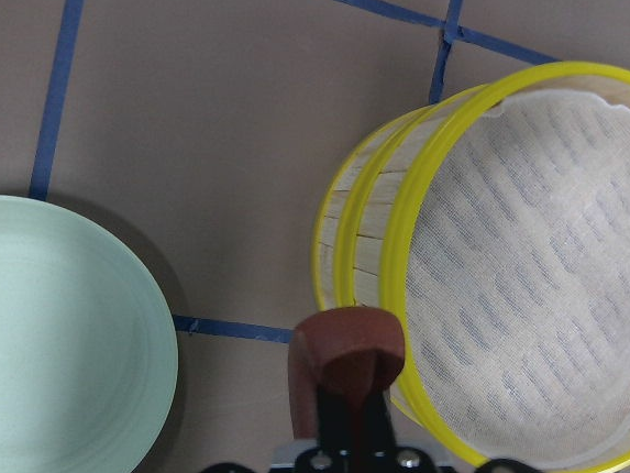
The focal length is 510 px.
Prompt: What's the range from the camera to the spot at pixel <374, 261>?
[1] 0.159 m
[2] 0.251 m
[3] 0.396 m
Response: [2]

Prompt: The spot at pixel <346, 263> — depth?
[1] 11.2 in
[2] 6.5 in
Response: [1]

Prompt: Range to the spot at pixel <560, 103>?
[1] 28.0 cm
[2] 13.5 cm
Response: [1]

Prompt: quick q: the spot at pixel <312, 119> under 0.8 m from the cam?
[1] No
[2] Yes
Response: [2]

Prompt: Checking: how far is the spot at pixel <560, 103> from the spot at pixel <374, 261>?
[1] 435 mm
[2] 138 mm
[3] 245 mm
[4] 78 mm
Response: [2]

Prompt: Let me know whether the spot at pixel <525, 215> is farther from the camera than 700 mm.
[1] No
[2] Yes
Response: [1]

